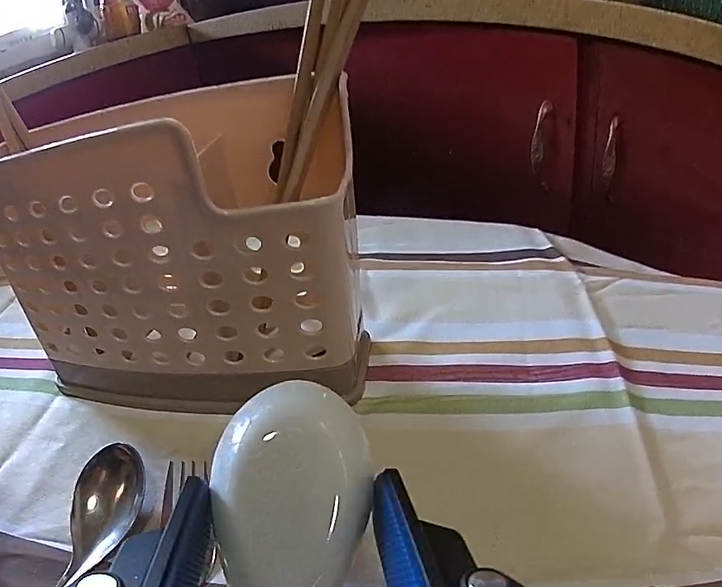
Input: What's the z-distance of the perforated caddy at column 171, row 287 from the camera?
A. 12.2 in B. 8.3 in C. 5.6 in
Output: B. 8.3 in
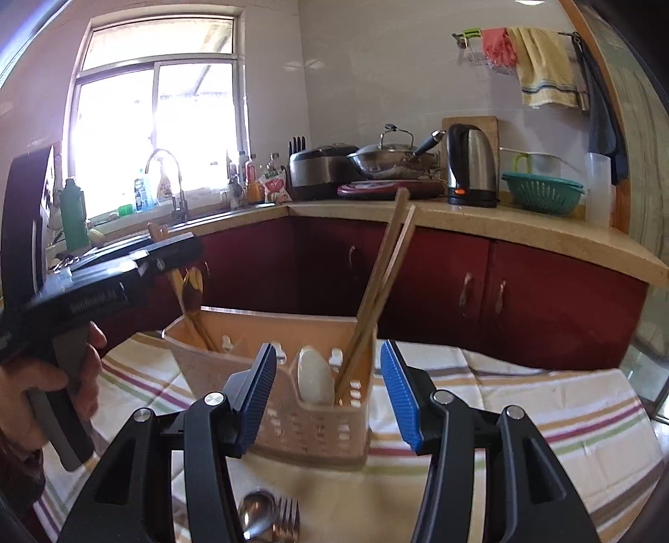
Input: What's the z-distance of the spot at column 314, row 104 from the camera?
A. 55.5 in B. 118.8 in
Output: A. 55.5 in
